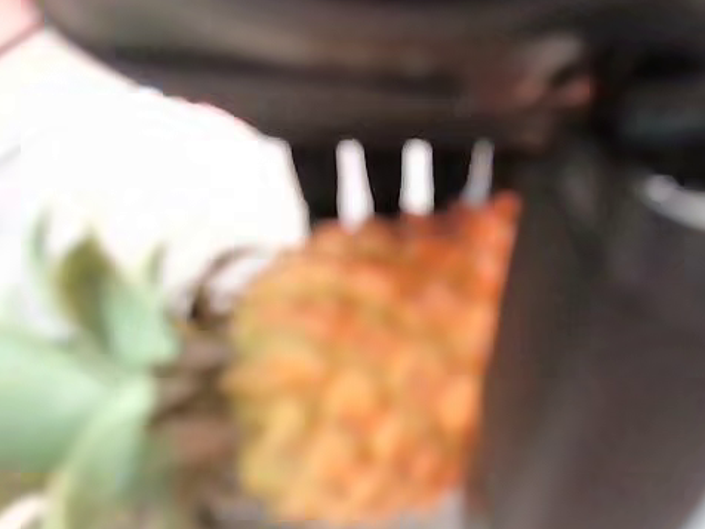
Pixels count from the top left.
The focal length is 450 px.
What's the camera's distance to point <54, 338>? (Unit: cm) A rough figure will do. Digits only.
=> 14
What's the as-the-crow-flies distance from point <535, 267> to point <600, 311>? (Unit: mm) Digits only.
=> 14
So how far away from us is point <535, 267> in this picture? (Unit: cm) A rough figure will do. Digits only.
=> 7
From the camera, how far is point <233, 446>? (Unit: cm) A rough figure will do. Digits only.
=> 12
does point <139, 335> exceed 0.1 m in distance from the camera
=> Yes
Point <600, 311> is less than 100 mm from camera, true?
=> Yes
